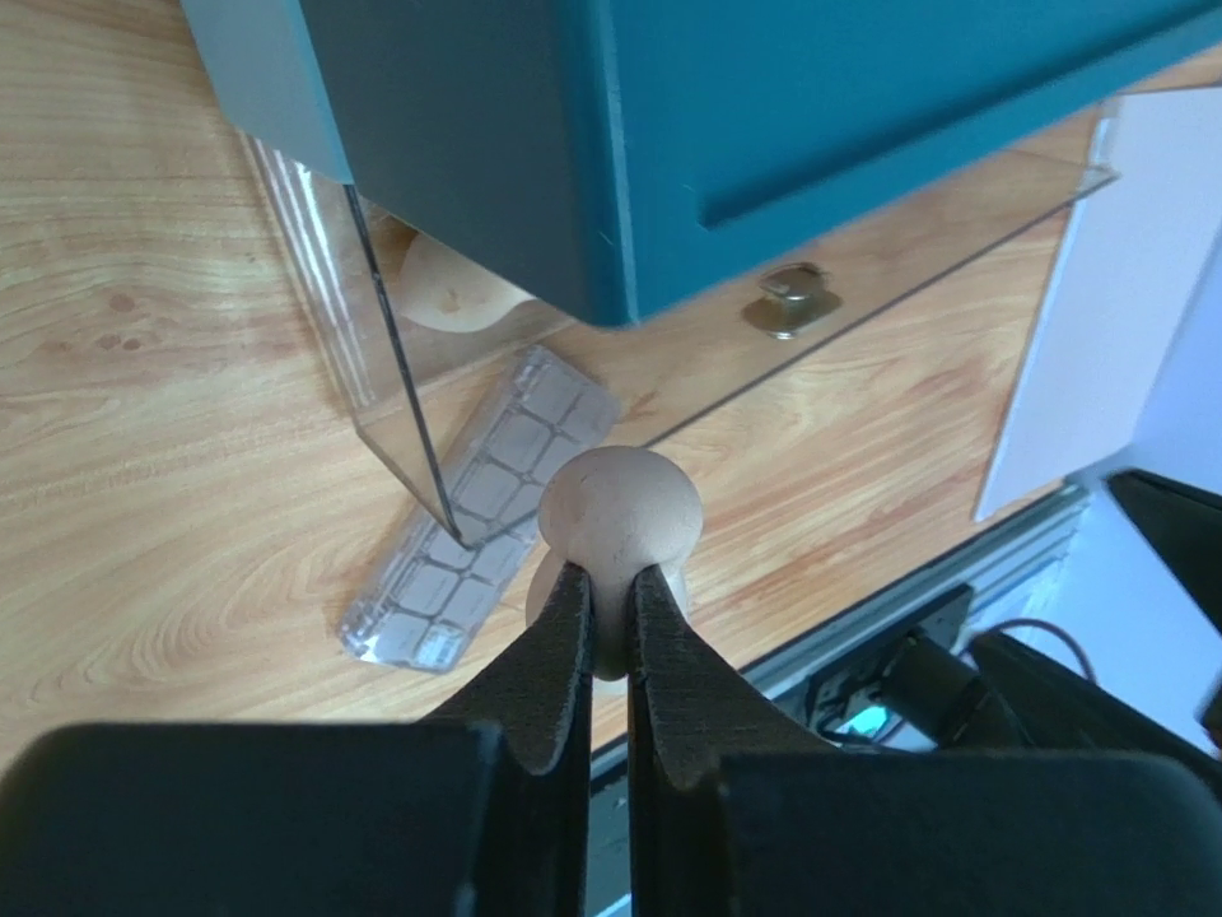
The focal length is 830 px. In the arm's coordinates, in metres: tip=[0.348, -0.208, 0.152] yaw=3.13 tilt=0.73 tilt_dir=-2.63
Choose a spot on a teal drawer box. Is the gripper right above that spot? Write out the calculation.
Teal drawer box: at (615, 142)
Spot straight below the gripper: (322, 333)
Error right in the picture ≈ -0.018 m (as if seen from straight overhead; perspective puts the point's pixel right of the landing spot)
Error up in the picture ≈ 0.078 m
Picture right, in the arm's axes = (cos(yaw), sin(yaw)) = (cos(3.13), sin(3.13)) = (-1.000, 0.012)
Picture up, in the arm's axes = (-sin(yaw), cos(yaw)) = (-0.012, -1.000)
Move = error right × picture right + error up × picture up = -0.018 × (-1.000, 0.012) + 0.078 × (-0.012, -1.000) = (0.017, -0.078) m
Target = tip + move = (0.348, -0.208) + (0.017, -0.078) = (0.365, -0.286) m
Length of the move = √(0.017² + (-0.078)²) = 0.080 m
Lined up (within 0.02 m)? 0.080 ≥ 0.02, so no
